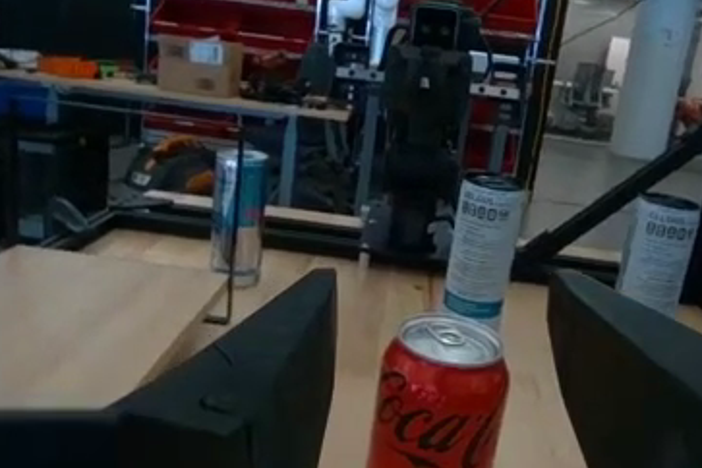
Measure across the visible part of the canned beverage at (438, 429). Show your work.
Actual size: about 6.0 cm
Endpoints: (373, 420), (497, 438)
Size in pixels = sqrt((497 - 373)^2 + (438 - 420)^2) = 125 px
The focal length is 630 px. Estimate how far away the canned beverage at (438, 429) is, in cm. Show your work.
Depth = focal length * actual size / size in pixels = 630 * 6.0 / 125 = 30.2 cm
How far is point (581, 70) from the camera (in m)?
4.798
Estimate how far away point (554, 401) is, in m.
0.513
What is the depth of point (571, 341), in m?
0.097
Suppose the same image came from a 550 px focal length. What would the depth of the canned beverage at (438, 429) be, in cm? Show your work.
Depth = focal length * actual size / size in pixels = 550 * 6.0 / 125 = 26.4 cm
